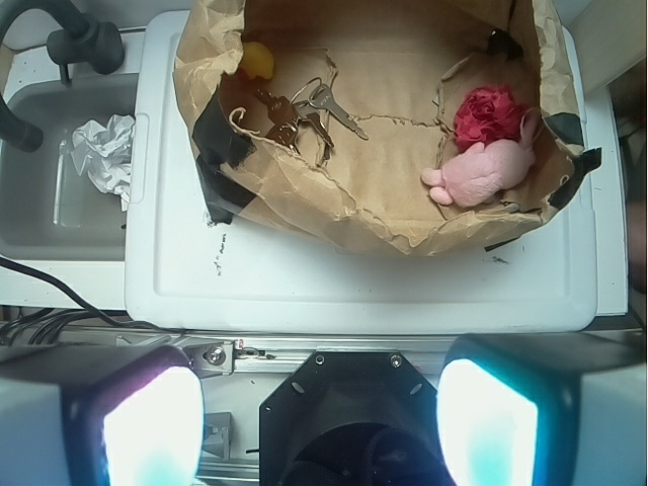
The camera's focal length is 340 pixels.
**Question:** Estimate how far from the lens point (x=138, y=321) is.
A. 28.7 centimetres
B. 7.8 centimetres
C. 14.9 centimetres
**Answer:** A

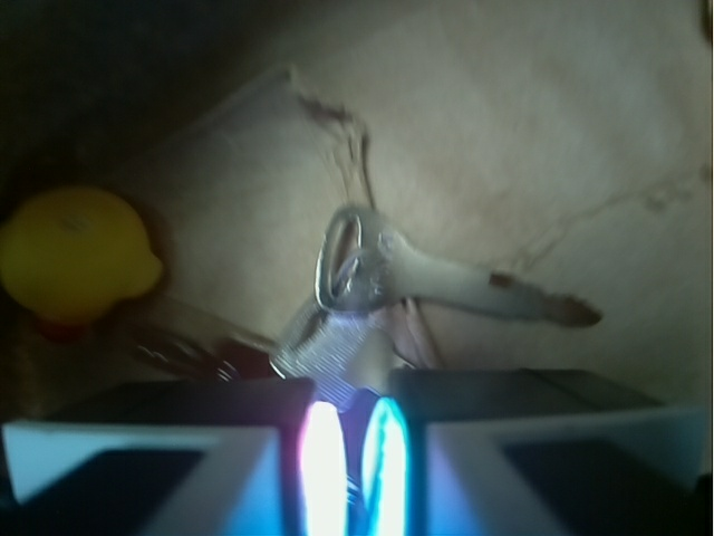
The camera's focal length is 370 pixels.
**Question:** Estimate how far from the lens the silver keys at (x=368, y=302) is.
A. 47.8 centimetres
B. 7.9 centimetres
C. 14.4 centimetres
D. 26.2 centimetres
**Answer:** B

